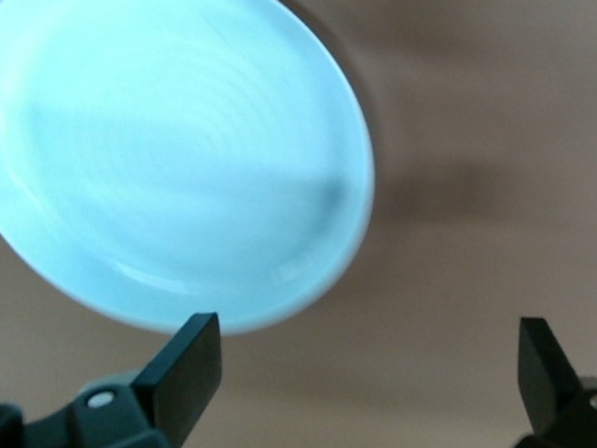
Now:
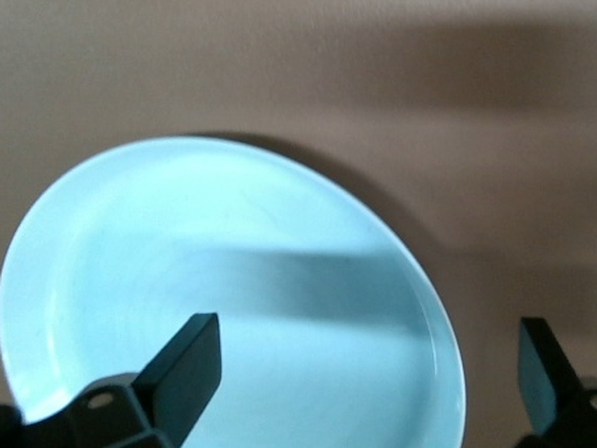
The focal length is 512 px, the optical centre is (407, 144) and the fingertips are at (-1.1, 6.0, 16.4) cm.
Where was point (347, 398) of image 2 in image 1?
[276, 188]
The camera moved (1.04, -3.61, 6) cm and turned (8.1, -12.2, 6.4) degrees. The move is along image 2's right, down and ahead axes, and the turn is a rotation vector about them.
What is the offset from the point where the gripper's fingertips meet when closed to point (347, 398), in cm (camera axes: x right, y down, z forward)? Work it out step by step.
Same point in image 1: (276, 188)
Lens distortion: small
With the camera's turn undone = (276, 188) rotated by (-8.1, 12.2, -6.4) degrees = (396, 268)
Shift in y = 268 - 398 = -130 px
Pixels from centre = 268 - 144 = 124 px
Depth = (focal length * move down - pixels from centre * move ahead) / shift = (512 * (-3.61) - 124 * 6) / (-130) = (-1848.32 - 744) / (-130) = -2592.32 / (-130) = 19.9 cm
Right of the camera = (x - centre x) * depth / focal length = (347 - 407) * 19.9 / 512 = -2.3 cm
Down from the camera = (y - centre y) * depth / focal length = (398 - 144) * 19.9 / 512 = 9.9 cm
Offset = (right, down, depth) - fingertips = (-2.3, 9.9, 19.9) - (-1.1, 6.0, 16.4) = (-1.2, 3.9, 3.5) cm
Would closing now pinch that exact spot? no
